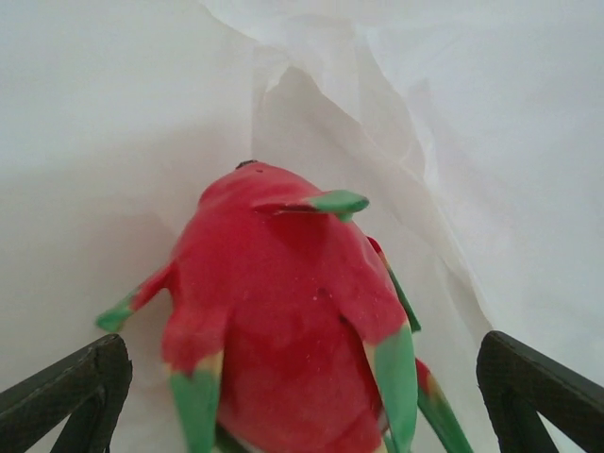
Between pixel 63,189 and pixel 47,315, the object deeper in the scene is pixel 63,189.
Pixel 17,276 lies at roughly 0.141 m from the camera.
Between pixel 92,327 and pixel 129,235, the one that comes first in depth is pixel 92,327.
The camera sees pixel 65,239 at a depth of 0.156 m.
